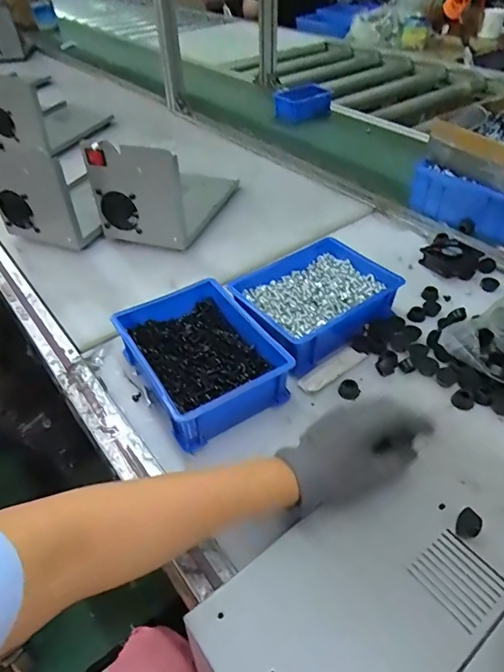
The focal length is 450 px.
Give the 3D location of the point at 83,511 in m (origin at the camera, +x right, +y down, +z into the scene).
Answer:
(-0.121, 0.125, 0.325)

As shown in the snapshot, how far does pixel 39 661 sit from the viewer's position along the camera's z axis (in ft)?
3.20

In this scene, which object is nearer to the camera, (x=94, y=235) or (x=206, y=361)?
(x=206, y=361)

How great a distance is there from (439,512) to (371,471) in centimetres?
7.9

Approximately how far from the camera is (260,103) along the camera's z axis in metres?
1.50

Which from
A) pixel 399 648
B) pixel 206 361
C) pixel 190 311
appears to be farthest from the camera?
pixel 190 311

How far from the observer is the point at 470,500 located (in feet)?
1.44

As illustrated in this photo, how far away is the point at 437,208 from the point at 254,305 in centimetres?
43.8

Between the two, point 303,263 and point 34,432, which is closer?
point 303,263

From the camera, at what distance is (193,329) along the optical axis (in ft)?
1.95

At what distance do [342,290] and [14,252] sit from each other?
22.51 inches

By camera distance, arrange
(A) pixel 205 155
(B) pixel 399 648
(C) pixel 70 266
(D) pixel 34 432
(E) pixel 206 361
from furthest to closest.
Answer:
(D) pixel 34 432
(A) pixel 205 155
(C) pixel 70 266
(E) pixel 206 361
(B) pixel 399 648

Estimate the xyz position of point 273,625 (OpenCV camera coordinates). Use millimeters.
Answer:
(17, 228, 359)

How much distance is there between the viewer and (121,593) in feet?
3.44

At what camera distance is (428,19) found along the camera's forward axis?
1904 mm

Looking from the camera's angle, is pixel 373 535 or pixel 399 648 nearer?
pixel 399 648

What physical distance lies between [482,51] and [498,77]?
577 mm

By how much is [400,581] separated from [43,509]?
287 mm

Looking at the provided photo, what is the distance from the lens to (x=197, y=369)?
54.9cm

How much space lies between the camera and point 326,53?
1836 millimetres

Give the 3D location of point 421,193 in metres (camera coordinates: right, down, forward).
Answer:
(0.309, -0.260, 0.827)

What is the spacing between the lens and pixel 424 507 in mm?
422

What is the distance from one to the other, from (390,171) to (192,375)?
0.97 m
